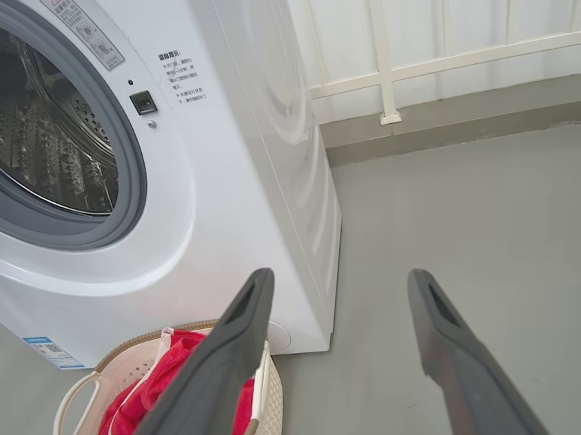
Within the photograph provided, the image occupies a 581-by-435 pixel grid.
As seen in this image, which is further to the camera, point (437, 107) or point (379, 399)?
point (437, 107)

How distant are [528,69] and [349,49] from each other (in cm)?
63.2

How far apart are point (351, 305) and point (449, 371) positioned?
0.609m

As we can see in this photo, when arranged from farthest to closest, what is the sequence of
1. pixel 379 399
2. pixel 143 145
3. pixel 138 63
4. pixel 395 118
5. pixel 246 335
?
pixel 395 118 → pixel 379 399 → pixel 143 145 → pixel 138 63 → pixel 246 335

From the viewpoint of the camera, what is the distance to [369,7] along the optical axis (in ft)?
3.372

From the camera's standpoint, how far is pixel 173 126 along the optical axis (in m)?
0.376

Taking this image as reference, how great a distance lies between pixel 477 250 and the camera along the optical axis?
663mm

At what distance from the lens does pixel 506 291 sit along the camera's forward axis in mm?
562

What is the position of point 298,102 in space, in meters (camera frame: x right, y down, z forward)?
(0.016, -0.205, 0.606)

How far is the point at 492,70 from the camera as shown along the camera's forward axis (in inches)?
43.78

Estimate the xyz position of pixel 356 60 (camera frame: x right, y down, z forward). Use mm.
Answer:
(223, -528, 1125)

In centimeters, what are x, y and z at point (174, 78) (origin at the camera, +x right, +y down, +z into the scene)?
(-10.9, -13.2, 33.5)

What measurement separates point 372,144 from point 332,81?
0.274 meters

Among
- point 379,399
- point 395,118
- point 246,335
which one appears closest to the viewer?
point 246,335

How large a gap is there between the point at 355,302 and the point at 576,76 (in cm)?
110.1

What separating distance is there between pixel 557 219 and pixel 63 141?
103.2 centimetres

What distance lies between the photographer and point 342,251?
796 mm

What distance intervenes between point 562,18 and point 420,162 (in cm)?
64.8

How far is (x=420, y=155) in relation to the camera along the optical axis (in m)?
1.035

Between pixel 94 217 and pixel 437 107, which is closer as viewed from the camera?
pixel 94 217

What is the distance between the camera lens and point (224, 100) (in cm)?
34.2

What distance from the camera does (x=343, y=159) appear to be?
113.6 centimetres

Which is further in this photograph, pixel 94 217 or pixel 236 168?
pixel 94 217
